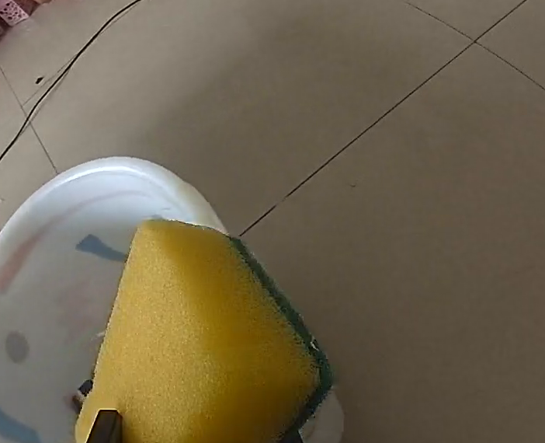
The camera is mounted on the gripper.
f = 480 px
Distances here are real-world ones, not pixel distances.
Q1. How far are the spot at pixel column 30, row 112 and the spot at pixel column 187, row 270 from each other?
A1. About 909 millimetres apart.

Q2. How far are the spot at pixel column 35, row 64 and the spot at pixel column 44, row 214 from each other?
A2. About 830 millimetres apart.

Q3. How far are the spot at pixel column 24, row 7 and the spot at pixel column 7, row 430 from each other?
A3. About 1167 millimetres apart.

